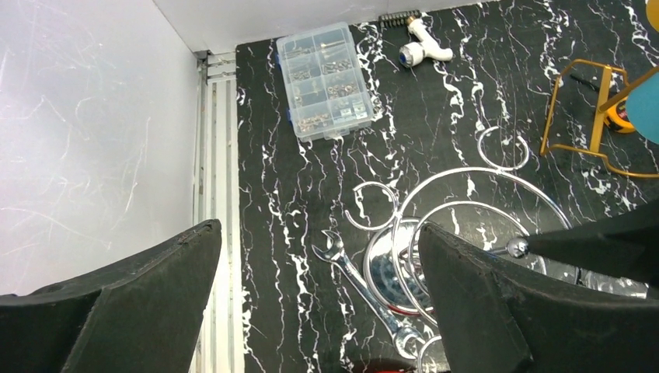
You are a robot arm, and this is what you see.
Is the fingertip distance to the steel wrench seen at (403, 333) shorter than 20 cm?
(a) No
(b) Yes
(a) No
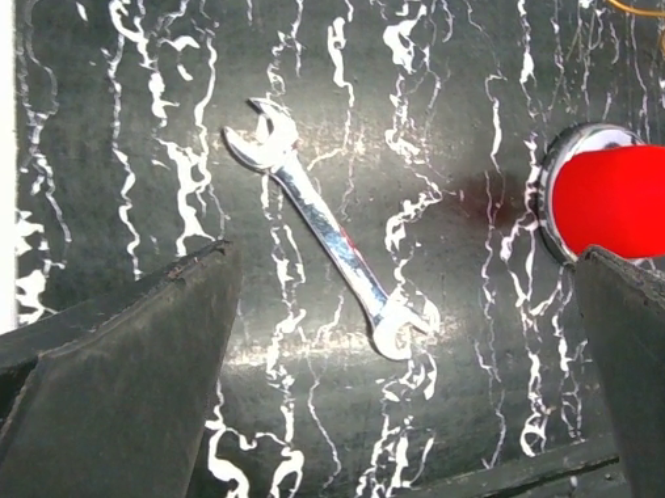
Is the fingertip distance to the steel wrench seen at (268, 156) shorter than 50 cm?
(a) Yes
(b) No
(a) Yes
